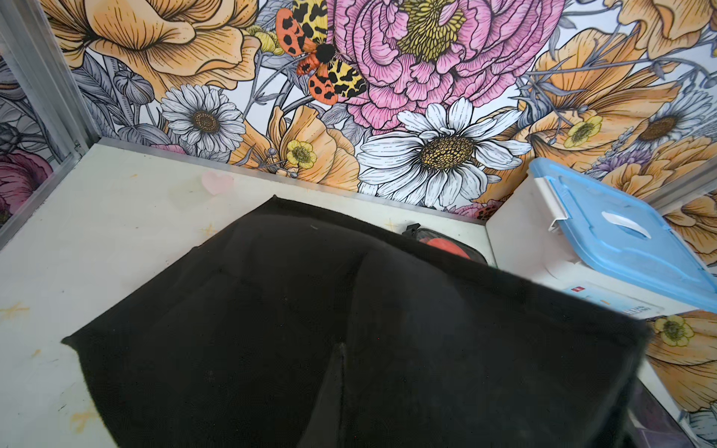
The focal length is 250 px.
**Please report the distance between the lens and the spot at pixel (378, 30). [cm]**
Roughly 35.0 centimetres.

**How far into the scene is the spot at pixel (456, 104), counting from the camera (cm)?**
Roughly 43.7 centimetres.

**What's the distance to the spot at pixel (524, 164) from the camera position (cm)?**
Roughly 54.5 centimetres.

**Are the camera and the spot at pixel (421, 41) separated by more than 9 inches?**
Yes.

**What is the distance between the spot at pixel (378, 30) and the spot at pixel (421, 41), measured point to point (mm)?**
Roughly 64 millimetres.

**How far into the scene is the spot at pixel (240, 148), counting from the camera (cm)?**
Roughly 47.7 centimetres.

